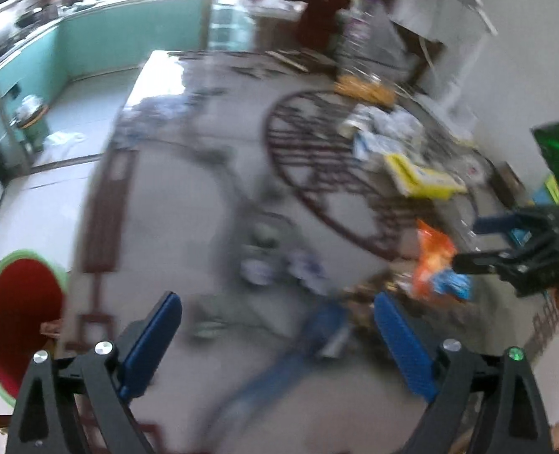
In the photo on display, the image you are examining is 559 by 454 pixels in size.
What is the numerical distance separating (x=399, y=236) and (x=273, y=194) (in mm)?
172

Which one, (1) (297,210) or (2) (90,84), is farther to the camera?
(2) (90,84)

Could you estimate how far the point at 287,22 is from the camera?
33.77 inches

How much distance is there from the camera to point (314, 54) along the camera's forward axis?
55.9 centimetres

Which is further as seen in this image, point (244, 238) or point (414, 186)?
point (414, 186)

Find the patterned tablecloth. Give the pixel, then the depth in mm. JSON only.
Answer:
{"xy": [181, 195], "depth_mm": 275}

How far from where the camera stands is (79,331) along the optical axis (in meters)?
0.17

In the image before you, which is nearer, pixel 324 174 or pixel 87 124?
pixel 324 174

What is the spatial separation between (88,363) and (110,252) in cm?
19.9

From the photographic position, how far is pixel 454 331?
0.24 meters

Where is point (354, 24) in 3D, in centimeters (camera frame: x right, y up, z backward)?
(16.7, 45.2, -42.3)

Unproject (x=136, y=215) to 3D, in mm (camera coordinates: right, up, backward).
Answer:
(-156, 12, -249)

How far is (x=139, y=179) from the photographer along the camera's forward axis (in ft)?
0.90

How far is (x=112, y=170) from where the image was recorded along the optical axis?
27.4 centimetres

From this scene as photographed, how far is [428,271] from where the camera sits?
24.0 centimetres

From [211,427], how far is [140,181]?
0.27 m

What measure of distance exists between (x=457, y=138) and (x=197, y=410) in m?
0.77

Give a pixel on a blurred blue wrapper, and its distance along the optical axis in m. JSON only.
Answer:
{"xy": [294, 357], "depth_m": 0.204}

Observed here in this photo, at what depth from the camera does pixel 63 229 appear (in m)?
0.93
